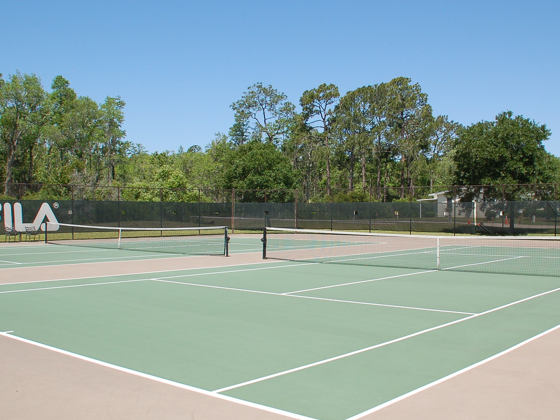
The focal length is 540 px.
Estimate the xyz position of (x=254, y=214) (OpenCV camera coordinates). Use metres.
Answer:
(-1.73, 0.34, 36.90)

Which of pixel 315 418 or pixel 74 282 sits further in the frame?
pixel 74 282

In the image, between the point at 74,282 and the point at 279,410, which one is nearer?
the point at 279,410

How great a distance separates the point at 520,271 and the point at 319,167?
55.9 meters

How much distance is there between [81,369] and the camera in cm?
572

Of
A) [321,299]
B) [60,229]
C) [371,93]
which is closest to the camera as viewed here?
[321,299]

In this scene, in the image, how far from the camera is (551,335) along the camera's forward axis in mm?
7013

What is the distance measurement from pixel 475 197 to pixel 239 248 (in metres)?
17.0

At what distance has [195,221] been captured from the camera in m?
34.6

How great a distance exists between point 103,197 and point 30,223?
23210 mm

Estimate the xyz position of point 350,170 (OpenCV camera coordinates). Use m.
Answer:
(8.75, -4.92, 66.12)

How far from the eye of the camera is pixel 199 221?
34867mm

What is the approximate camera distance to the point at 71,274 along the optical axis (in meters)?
13.8

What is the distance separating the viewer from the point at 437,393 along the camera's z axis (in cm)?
482

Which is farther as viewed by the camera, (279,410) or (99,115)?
(99,115)

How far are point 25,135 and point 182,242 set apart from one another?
43690 millimetres

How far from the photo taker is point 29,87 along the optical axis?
2375 inches

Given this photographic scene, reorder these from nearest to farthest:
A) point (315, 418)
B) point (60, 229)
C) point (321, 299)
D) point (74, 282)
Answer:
1. point (315, 418)
2. point (321, 299)
3. point (74, 282)
4. point (60, 229)

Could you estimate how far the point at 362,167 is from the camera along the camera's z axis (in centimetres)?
6473

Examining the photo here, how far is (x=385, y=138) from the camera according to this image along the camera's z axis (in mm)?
63941

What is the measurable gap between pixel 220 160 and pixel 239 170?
20.2m

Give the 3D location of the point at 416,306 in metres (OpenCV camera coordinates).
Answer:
(2.42, 1.70, 9.32)

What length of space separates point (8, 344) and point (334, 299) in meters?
5.47
